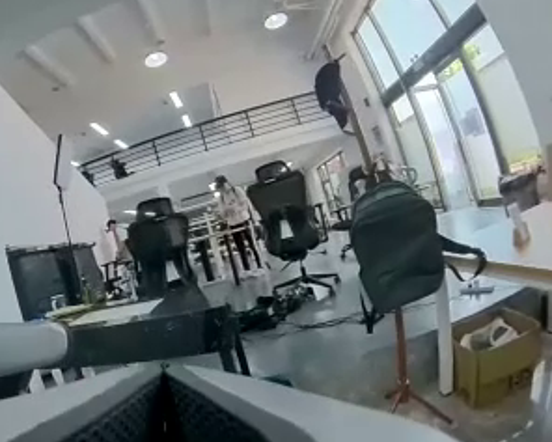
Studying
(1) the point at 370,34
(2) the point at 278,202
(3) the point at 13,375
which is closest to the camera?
(3) the point at 13,375

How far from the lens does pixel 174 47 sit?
5.896m

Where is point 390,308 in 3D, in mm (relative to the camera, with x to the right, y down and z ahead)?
(452, 324, 1108)

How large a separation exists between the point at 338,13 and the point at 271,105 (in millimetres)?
2675

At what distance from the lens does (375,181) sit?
118.6 cm

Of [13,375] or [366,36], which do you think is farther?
[366,36]

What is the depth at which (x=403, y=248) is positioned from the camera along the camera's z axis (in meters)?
1.063

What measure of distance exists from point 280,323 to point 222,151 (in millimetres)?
5563

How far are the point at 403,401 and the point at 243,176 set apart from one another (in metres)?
6.460

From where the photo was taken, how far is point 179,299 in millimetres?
1091

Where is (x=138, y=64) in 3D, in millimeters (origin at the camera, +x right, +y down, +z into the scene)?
(-2920, -3773, 5589)

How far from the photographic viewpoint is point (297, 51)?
7.238 meters

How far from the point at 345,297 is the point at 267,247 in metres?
0.795

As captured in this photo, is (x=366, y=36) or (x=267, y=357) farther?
(x=366, y=36)

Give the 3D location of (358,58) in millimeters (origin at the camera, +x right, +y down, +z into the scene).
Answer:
(2073, -3606, 6303)

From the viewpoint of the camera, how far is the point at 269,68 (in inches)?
281.27

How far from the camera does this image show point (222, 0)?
5.092 meters

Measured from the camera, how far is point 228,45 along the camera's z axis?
257.61 inches

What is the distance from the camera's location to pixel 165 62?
19.292 feet

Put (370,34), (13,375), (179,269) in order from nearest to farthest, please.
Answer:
(13,375)
(179,269)
(370,34)

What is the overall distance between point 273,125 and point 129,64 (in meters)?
3.838

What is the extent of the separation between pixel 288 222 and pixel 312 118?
558.8 cm

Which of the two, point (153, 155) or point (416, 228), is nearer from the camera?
point (416, 228)
